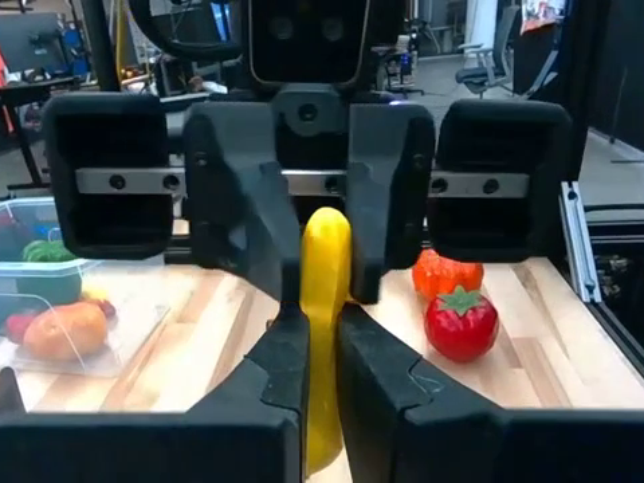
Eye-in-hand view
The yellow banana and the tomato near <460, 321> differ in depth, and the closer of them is the yellow banana.
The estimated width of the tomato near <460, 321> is 6 cm.
